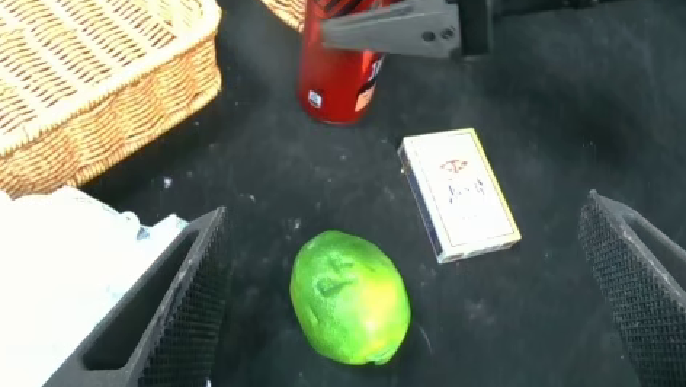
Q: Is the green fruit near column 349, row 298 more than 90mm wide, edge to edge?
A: No
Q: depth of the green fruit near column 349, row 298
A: 249mm
